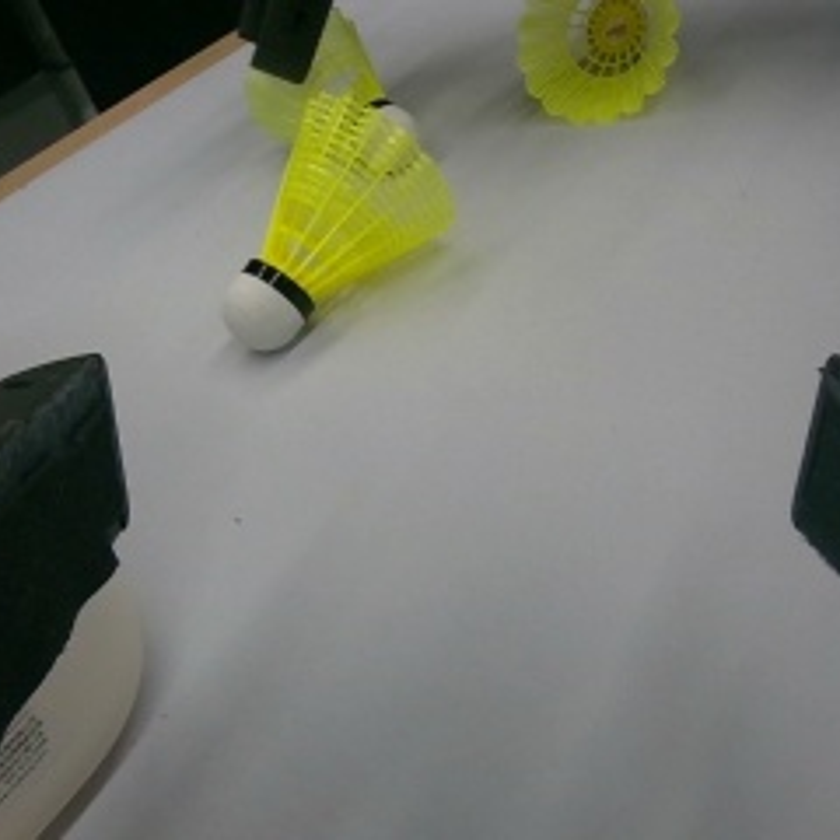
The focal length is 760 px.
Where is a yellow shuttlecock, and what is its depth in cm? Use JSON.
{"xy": [600, 50], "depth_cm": 33.1}
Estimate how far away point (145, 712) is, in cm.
16.9
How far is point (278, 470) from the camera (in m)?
0.215
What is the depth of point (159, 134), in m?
0.435
